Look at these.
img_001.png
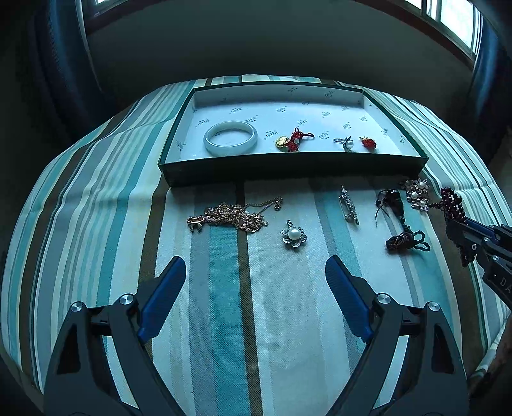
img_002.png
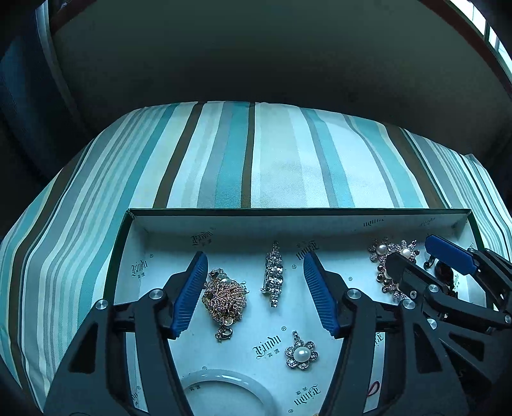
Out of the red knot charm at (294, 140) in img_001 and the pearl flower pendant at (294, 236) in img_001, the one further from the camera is the red knot charm.
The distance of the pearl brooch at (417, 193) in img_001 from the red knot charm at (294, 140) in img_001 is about 16.8 cm.
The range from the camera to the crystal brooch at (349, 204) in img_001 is 17.6 cm.
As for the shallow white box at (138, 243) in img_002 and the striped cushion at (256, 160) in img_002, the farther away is the striped cushion.
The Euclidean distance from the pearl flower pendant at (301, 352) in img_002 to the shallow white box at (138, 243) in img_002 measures 13.4 cm.
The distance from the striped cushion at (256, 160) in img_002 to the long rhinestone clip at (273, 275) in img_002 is 11.9 cm.
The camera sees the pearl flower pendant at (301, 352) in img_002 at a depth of 9.6 cm.
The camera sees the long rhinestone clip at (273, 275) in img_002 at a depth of 12.3 cm.
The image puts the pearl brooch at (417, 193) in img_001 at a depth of 18.1 cm.
